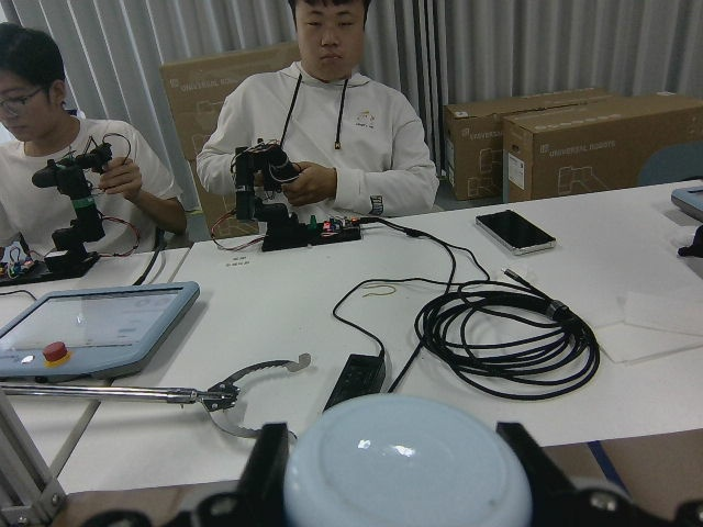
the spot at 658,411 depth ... 538mm
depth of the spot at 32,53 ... 1128mm
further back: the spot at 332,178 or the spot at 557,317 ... The spot at 332,178
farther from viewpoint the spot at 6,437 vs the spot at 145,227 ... The spot at 145,227
